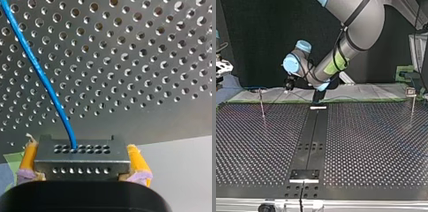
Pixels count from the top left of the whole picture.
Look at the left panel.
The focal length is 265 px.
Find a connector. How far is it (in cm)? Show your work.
Location: (80, 167)
Opposite edges: (35, 157), (129, 159)
Size in pixels = sqrt((129 - 35)^2 + (159 - 157)^2) = 94 px
Physical size: about 4.0 cm
Distance from the camera = focal length * physical size / size in pixels = 265 * 4.0 / 94 = 11.3 cm
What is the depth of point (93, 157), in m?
0.113
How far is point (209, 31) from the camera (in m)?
0.272
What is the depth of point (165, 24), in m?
0.272
